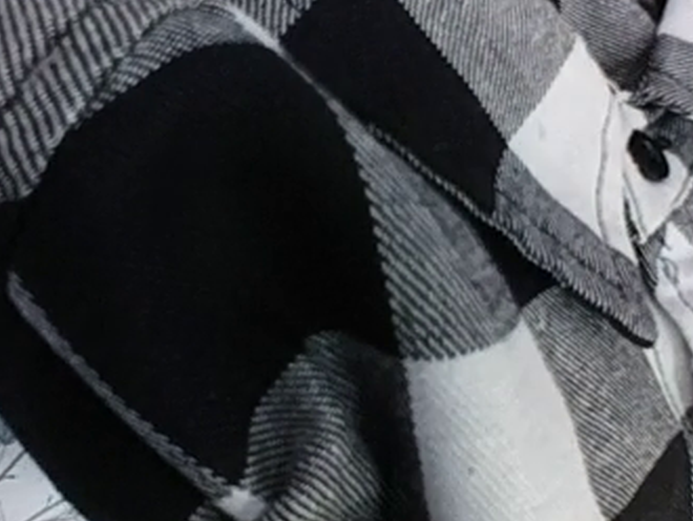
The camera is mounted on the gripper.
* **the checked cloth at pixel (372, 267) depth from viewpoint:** 7 centimeters.
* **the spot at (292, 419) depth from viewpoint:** 7 centimeters.
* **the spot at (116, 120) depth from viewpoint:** 6 centimeters.
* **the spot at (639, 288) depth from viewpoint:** 12 centimeters.
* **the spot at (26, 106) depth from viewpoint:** 6 centimeters.
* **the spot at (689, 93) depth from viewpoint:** 14 centimeters.
